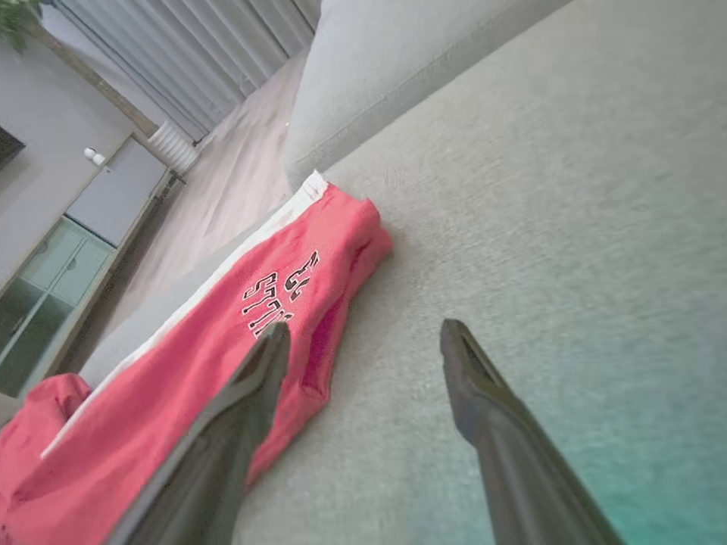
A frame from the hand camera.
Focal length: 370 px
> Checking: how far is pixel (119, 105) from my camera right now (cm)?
297.7 cm
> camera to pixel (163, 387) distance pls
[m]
0.225 m
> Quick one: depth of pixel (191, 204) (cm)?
244.1 cm
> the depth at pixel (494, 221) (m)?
0.171 m
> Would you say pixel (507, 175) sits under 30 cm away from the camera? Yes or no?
yes
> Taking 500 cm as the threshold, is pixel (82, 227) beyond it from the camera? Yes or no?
no
